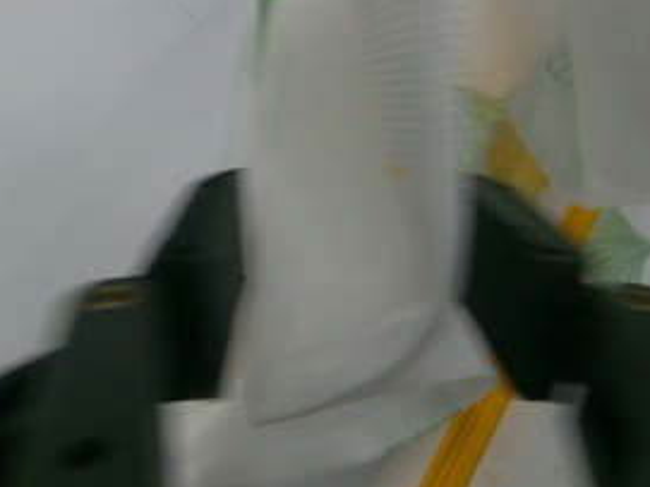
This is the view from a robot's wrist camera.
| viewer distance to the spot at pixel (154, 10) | 0.235 m. |
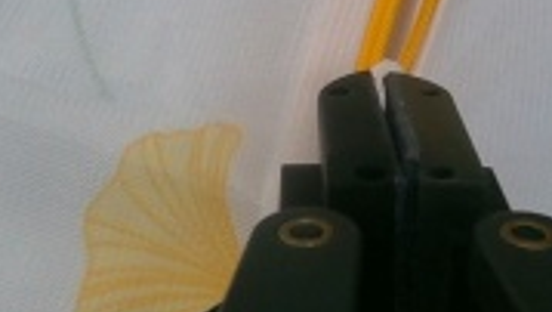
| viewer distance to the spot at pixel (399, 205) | 0.081 m. |
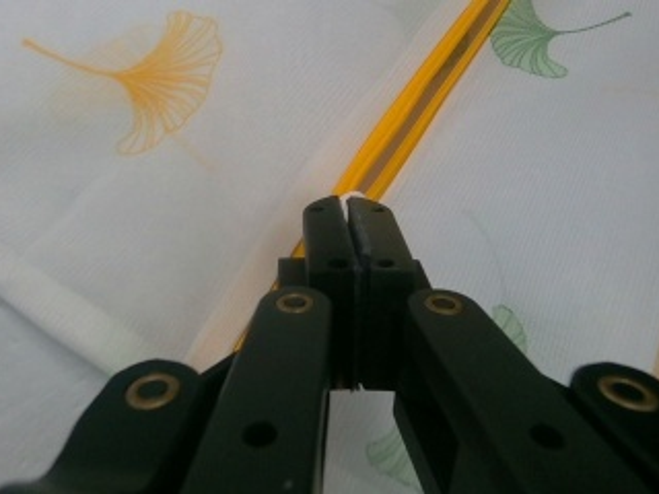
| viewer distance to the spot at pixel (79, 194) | 0.123 m. |
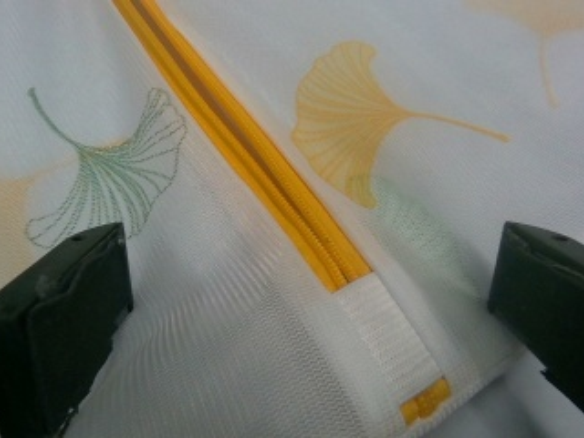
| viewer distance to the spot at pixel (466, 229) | 0.096 m. |
